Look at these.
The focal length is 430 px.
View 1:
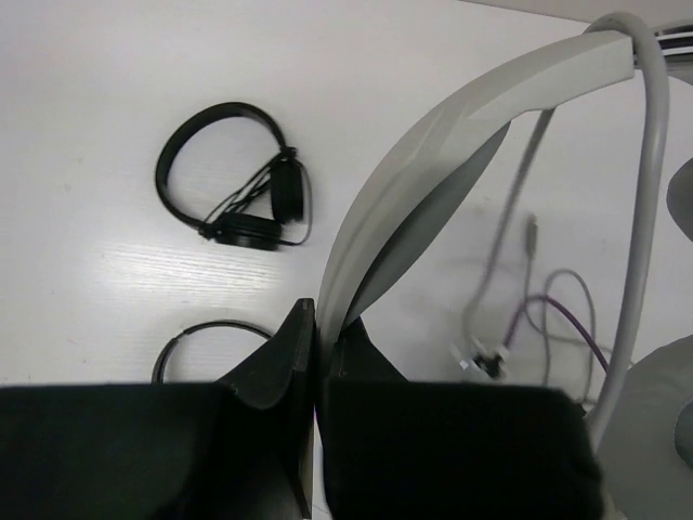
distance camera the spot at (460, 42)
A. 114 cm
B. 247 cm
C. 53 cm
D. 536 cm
C
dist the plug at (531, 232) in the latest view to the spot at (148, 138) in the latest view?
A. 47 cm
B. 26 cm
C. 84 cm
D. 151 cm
A
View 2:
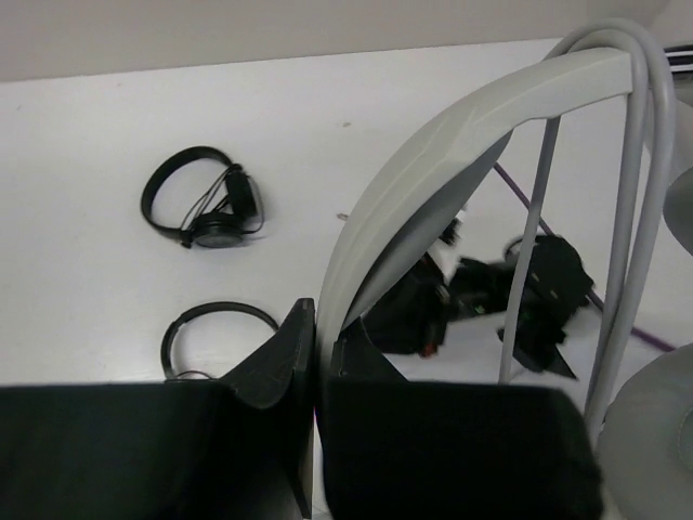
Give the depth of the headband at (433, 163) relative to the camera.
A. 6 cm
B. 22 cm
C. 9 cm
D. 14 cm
C
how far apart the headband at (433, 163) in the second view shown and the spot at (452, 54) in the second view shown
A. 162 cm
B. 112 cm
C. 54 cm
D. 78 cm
D
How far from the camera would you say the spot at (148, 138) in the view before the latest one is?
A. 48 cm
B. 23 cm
A
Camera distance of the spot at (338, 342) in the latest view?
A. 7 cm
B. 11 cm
B
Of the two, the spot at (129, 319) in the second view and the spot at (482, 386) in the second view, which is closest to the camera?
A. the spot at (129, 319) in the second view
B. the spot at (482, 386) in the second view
B
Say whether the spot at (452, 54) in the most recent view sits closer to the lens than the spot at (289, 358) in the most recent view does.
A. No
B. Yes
A
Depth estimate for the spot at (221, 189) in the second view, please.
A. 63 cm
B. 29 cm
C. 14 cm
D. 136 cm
A
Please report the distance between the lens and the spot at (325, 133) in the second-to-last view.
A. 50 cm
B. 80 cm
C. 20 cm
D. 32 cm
A
